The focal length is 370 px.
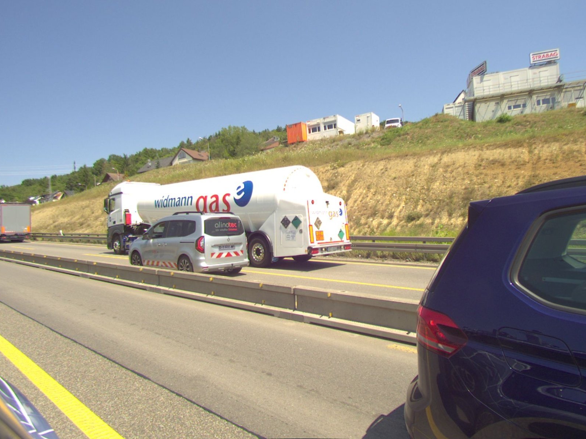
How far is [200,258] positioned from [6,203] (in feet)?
124

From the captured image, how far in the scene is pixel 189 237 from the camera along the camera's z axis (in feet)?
32.0

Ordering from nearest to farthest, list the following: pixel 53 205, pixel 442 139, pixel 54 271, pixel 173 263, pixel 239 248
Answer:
pixel 239 248
pixel 173 263
pixel 54 271
pixel 442 139
pixel 53 205

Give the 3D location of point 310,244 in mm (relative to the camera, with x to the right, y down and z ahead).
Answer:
(520, 725, 10978)

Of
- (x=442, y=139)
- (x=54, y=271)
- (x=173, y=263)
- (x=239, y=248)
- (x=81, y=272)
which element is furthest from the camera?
(x=442, y=139)

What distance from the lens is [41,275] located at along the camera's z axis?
11598 millimetres

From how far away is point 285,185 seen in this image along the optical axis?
11.6m

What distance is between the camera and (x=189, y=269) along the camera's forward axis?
31.9ft

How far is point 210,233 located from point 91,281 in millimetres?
3696

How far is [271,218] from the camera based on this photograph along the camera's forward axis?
12.2 metres

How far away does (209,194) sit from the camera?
562 inches

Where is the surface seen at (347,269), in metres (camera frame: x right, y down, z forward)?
(1.70, 1.51, 11.35)

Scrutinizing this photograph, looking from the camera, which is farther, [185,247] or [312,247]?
[312,247]

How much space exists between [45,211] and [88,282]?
75.7m

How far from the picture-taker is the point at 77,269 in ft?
37.4

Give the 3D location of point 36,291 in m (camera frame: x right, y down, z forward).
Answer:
(-5.98, 1.63, 8.76)

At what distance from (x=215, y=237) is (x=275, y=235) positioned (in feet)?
9.62

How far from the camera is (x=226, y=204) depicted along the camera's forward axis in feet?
44.2

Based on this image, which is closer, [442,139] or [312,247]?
[312,247]

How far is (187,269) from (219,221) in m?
1.66

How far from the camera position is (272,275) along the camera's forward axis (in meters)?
10.4

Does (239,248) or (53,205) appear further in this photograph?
(53,205)

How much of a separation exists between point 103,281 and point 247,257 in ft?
13.0
